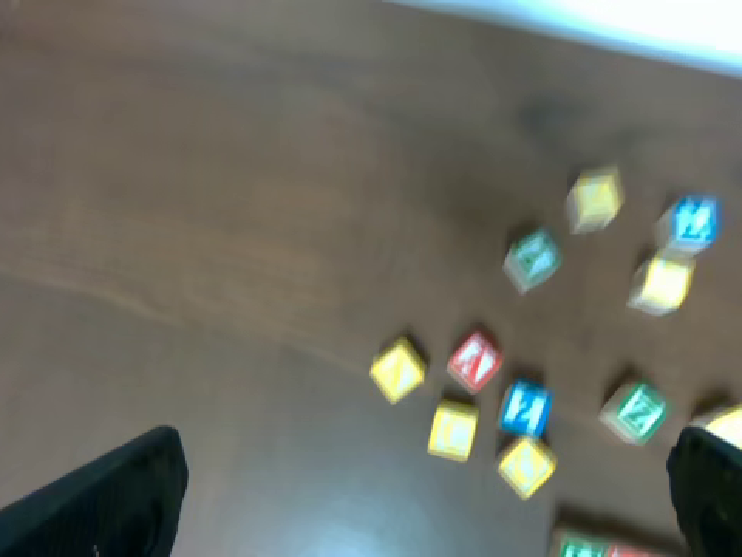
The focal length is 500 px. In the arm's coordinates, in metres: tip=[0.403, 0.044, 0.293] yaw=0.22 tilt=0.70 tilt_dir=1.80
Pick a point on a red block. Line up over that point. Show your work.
Red block: pixel (475, 362)
Where the gripper would land: (421, 417)
Gap right in the image ≈ 0.039 m
Gap up in the image ≈ 0.041 m
Image right, in the arm's axes = (cos(yaw), sin(yaw)) = (cos(0.22), sin(0.22)) = (0.976, 0.218)
Image up, in the arm's axes = (-sin(yaw), cos(yaw)) = (-0.218, 0.976)
Move = gap right × image right + gap up × image up = 0.039 × (0.976, 0.218) + 0.041 × (-0.218, 0.976) = (0.029, 0.049) m
Goal = tip + move = (0.403, 0.044) + (0.029, 0.049) = (0.432, 0.093) m
Distance to move = √(0.029² + 0.049²) = 0.057 m
Lined up before moving (within 0.02 m)? 0.057 ≥ 0.02, so no
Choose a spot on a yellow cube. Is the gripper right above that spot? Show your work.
Yellow cube: pixel (527, 466)
Where the gripper would land: (421, 417)
Gap right in the image ≈ 0.075 m
Gap up in the image ≈ -0.032 m
Image right, in the arm's axes = (cos(yaw), sin(yaw)) = (cos(0.22), sin(0.22)) = (0.976, 0.218)
Image up, in the arm's axes = (-sin(yaw), cos(yaw)) = (-0.218, 0.976)
Move = gap right × image right + gap up × image up = 0.075 × (0.976, 0.218) + (-0.032) × (-0.218, 0.976) = (0.080, -0.015) m
Goal = tip + move = (0.403, 0.044) + (0.080, -0.015) = (0.483, 0.029) m
Distance to move = √(0.080² + (-0.015)²) = 0.081 m
Lined up (within 0.02 m)? 0.081 ≥ 0.02, so no
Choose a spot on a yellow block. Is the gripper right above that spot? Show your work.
Yellow block: pixel (736, 426)
Where the gripper would land: (421, 417)
Gap right in the image ≈ 0.225 m
Gap up in the image ≈ -0.004 m
Image right, in the arm's axes = (cos(yaw), sin(yaw)) = (cos(0.22), sin(0.22)) = (0.976, 0.218)
Image up, in the arm's axes = (-sin(yaw), cos(yaw)) = (-0.218, 0.976)
Move = gap right × image right + gap up × image up = 0.225 × (0.976, 0.218) + (-0.004) × (-0.218, 0.976) = (0.220, 0.045) m
Goal = tip + move = (0.403, 0.044) + (0.220, 0.045) = (0.623, 0.089) m
Distance to move = √(0.220² + 0.045²) = 0.225 m
Lined up (within 0.02 m)? 0.225 ≥ 0.02, so no
